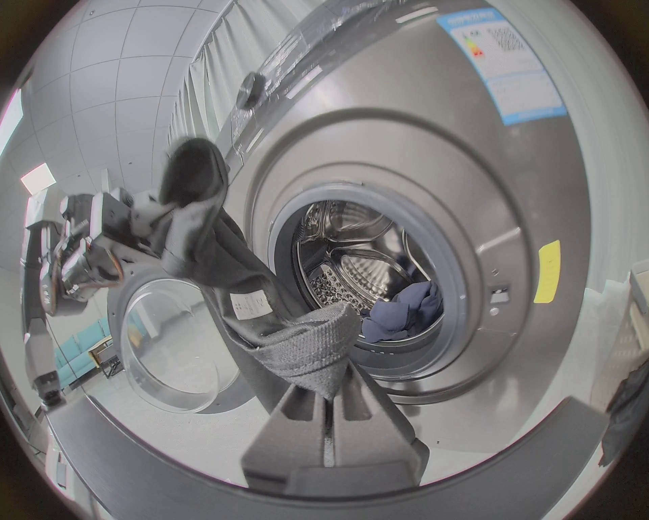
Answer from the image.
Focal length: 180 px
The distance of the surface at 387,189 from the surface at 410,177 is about 2.5cm.
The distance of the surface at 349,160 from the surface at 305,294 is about 31.4cm.
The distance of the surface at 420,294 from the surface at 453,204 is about 29.8cm.
